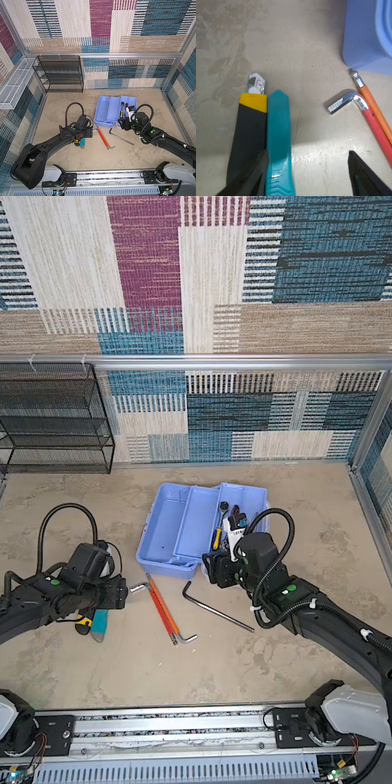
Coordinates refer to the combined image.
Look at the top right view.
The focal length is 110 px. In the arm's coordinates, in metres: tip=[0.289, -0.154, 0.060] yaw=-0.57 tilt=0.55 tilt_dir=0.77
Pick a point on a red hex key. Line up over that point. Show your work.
Red hex key: pixel (380, 135)
Spot straight below the gripper: (301, 140)
Error right in the image ≈ 0.104 m
Error up in the image ≈ 0.003 m
Image right, in the arm's axes = (cos(yaw), sin(yaw)) = (cos(-0.57), sin(-0.57)) = (0.842, -0.540)
Image up, in the arm's axes = (-sin(yaw), cos(yaw)) = (0.540, 0.842)
Move = error right × image right + error up × image up = 0.104 × (0.842, -0.540) + 0.003 × (0.540, 0.842) = (0.089, -0.054) m
New position = tip + move = (0.289, -0.154) + (0.089, -0.054) = (0.378, -0.208) m
Distance to move = √(0.089² + (-0.054)²) = 0.104 m
Lined up already (within 0.02 m)? 0.104 ≥ 0.02, so no
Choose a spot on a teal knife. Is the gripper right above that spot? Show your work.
Teal knife: pixel (278, 127)
Spot straight below the gripper: (301, 140)
Error right in the image ≈ -0.026 m
Error up in the image ≈ 0.019 m
Image right, in the arm's axes = (cos(yaw), sin(yaw)) = (cos(-0.57), sin(-0.57)) = (0.842, -0.540)
Image up, in the arm's axes = (-sin(yaw), cos(yaw)) = (0.540, 0.842)
Move = error right × image right + error up × image up = -0.026 × (0.842, -0.540) + 0.019 × (0.540, 0.842) = (-0.012, 0.030) m
New position = tip + move = (0.289, -0.154) + (-0.012, 0.030) = (0.277, -0.124) m
Distance to move = √((-0.012)² + 0.030²) = 0.032 m
Lined up (within 0.02 m)? 0.032 ≥ 0.02, so no
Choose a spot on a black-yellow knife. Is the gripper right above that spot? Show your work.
Black-yellow knife: pixel (251, 127)
Spot straight below the gripper: (301, 140)
Error right in the image ≈ -0.056 m
Error up in the image ≈ 0.020 m
Image right, in the arm's axes = (cos(yaw), sin(yaw)) = (cos(-0.57), sin(-0.57)) = (0.842, -0.540)
Image up, in the arm's axes = (-sin(yaw), cos(yaw)) = (0.540, 0.842)
Move = error right × image right + error up × image up = -0.056 × (0.842, -0.540) + 0.020 × (0.540, 0.842) = (-0.036, 0.047) m
New position = tip + move = (0.289, -0.154) + (-0.036, 0.047) = (0.253, -0.107) m
Distance to move = √((-0.036)² + 0.047²) = 0.059 m
Lined up (within 0.02 m)? 0.059 ≥ 0.02, so no
